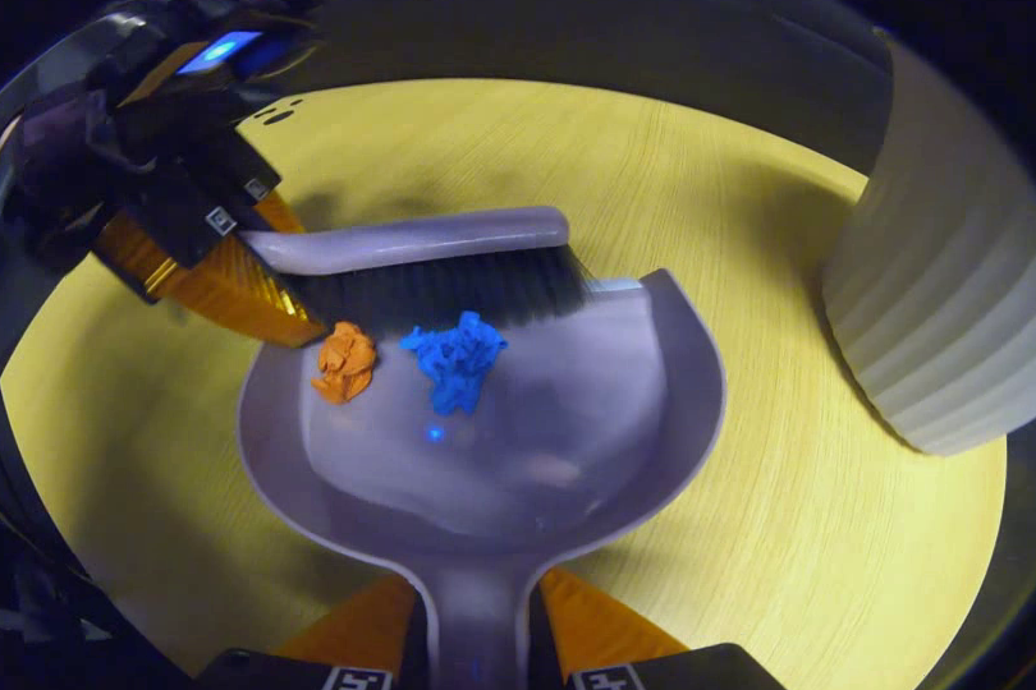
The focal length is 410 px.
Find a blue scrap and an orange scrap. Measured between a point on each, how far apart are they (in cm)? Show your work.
Blue scrap: pixel (455, 360), depth ≈ 18.6 cm
Orange scrap: pixel (347, 363), depth ≈ 18.7 cm
Difference in the image plane ≈ 5.2 cm
Depth difference = 18.7 - 18.6 = 0.1 cm
Straight-line distance = √(difference in the image plane² + depth difference²) = √(5.2² + 0.1²) = 5.2 cm
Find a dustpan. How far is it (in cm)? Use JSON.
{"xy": [487, 481], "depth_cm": 16.9}
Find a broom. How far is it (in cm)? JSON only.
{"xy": [423, 245], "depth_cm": 15.3}
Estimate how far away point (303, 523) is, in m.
0.136
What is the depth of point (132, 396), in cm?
25.0
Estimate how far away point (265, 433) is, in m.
0.163
